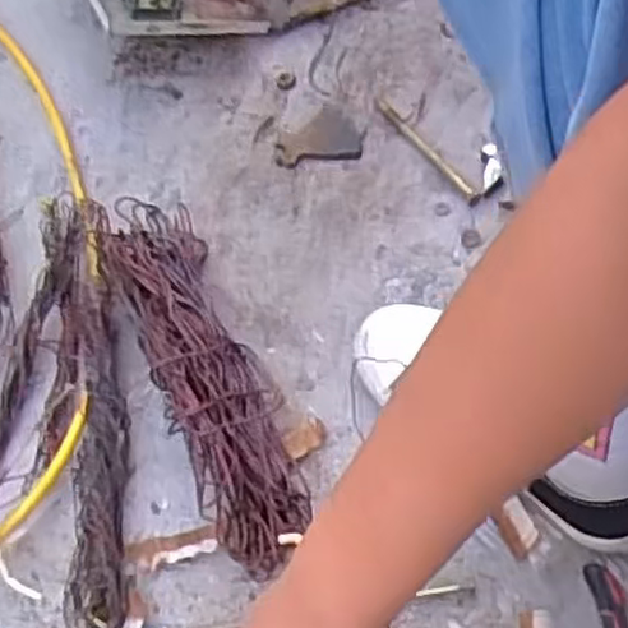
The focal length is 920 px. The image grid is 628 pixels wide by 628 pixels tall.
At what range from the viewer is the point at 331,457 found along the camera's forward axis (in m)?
0.677

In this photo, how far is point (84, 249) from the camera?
73.6cm

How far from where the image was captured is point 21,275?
764 mm

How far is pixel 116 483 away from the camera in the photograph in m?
0.650

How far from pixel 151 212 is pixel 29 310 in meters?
0.117

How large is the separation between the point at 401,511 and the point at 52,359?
427 mm

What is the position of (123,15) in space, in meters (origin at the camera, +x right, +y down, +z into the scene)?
(-0.156, -0.248, 0.818)

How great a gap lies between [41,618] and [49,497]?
8.5 cm

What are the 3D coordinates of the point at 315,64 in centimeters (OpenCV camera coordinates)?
(0.4, -22.6, 86.6)

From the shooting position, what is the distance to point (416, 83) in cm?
83.8

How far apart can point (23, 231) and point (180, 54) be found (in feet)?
0.735

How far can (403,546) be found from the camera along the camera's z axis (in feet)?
1.193

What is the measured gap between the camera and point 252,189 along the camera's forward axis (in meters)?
0.797

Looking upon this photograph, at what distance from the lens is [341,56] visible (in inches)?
34.14

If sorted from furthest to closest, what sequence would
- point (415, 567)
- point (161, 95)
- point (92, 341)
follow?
point (161, 95) > point (92, 341) > point (415, 567)

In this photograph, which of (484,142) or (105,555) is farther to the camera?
(484,142)

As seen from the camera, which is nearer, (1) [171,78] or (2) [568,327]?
(2) [568,327]

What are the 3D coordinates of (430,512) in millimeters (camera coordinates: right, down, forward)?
(46, 78, 355)

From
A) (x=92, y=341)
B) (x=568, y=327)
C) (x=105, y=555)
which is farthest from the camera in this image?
(x=92, y=341)

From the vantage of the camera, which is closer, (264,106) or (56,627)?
(56,627)

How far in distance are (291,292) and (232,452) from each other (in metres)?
0.173

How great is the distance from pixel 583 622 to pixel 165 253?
408 mm

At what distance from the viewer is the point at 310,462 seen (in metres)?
0.672
